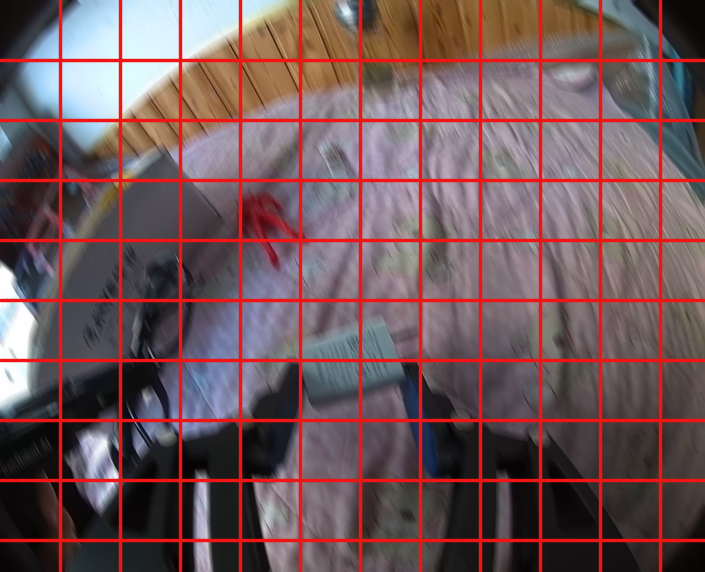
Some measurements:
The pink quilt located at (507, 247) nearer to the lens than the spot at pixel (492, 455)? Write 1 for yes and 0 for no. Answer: 0
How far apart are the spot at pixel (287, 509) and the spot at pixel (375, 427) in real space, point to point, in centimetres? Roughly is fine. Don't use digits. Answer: Eight centimetres
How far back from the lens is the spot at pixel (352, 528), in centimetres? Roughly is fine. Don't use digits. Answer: Twelve centimetres
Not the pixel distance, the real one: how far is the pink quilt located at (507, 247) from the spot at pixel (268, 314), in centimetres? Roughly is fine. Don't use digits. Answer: Nineteen centimetres
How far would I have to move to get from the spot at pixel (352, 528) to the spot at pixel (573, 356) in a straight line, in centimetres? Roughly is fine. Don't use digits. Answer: Seventeen centimetres
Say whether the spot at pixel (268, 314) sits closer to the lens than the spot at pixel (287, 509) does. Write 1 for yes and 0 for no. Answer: 0
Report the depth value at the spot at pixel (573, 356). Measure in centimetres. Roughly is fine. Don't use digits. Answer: Twelve centimetres
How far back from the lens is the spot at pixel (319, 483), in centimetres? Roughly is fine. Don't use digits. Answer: Fourteen centimetres
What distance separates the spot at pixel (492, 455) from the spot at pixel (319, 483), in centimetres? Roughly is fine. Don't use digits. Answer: Twelve centimetres
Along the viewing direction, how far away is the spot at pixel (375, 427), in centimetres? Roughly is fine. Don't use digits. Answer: Fifteen centimetres
